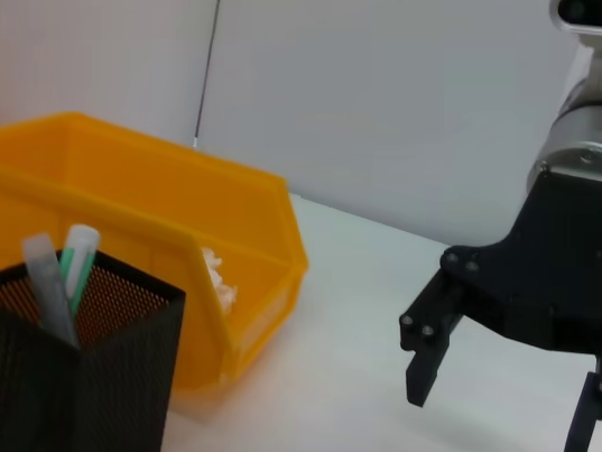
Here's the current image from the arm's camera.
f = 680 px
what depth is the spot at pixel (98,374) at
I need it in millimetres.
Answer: 285 millimetres
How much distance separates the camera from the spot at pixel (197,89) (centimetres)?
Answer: 82.5 centimetres
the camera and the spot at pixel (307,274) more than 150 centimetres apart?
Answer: nope
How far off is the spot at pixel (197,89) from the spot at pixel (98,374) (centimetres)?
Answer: 58.7 centimetres
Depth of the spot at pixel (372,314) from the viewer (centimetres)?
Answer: 58.9 centimetres
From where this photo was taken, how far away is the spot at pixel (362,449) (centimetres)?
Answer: 42.1 centimetres
